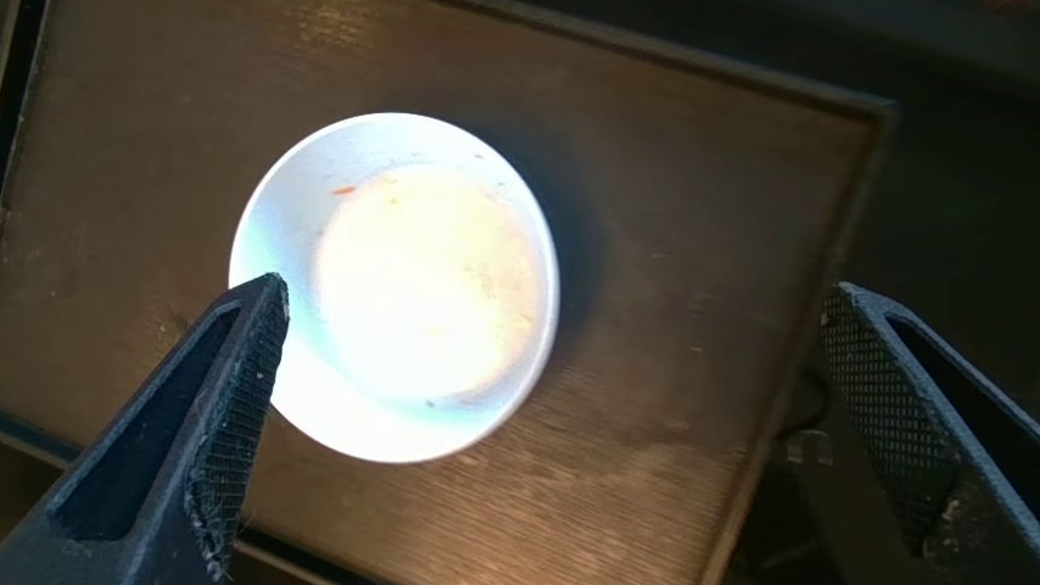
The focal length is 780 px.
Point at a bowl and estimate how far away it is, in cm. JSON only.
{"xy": [395, 224], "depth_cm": 31.5}
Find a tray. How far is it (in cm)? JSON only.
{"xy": [206, 35], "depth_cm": 33.7}
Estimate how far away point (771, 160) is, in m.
0.282
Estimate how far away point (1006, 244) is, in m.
0.267
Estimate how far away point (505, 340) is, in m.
0.306
